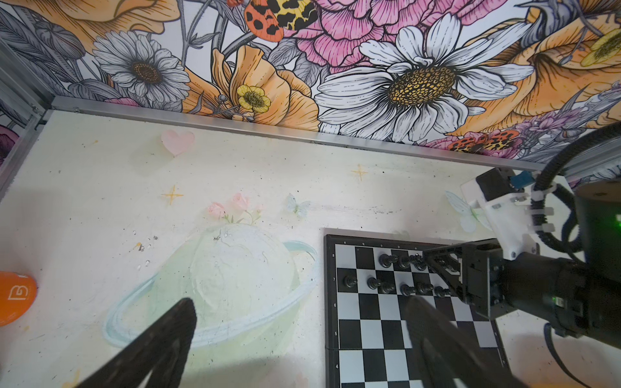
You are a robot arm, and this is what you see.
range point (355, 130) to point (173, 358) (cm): 46
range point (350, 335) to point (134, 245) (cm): 32
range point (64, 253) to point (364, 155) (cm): 49
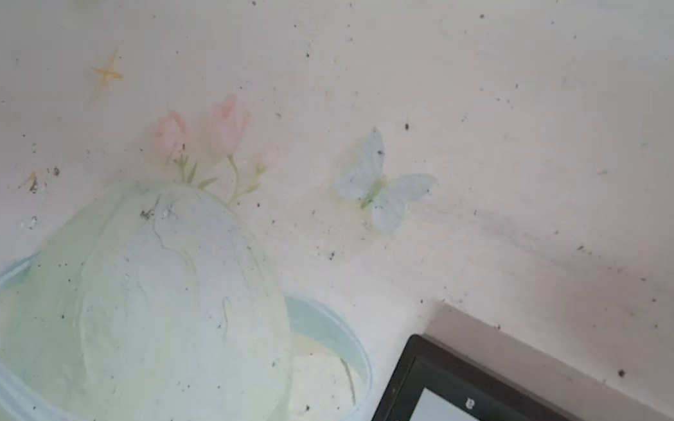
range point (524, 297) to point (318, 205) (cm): 10
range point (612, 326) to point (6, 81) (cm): 39
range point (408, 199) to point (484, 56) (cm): 7
